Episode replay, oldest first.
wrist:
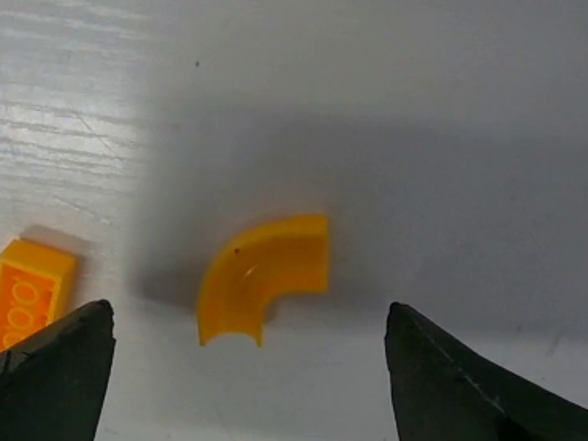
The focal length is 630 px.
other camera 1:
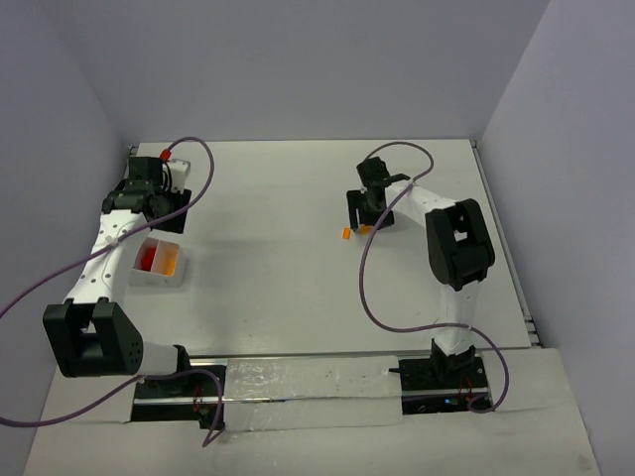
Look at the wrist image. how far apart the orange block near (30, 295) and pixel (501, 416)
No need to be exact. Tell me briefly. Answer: My estimate is 11 centimetres.
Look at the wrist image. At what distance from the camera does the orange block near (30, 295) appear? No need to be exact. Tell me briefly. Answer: Its depth is about 15 centimetres.
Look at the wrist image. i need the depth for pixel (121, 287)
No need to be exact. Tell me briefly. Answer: 16 centimetres or so.
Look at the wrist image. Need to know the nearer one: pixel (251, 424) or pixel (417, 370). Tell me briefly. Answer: Looks like pixel (417, 370).
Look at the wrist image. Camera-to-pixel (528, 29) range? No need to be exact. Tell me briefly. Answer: Estimated at 13 centimetres.
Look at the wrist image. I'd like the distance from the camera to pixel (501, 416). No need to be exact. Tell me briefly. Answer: About 8 centimetres.
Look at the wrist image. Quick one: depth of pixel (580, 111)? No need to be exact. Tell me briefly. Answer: It's roughly 13 centimetres from the lens.
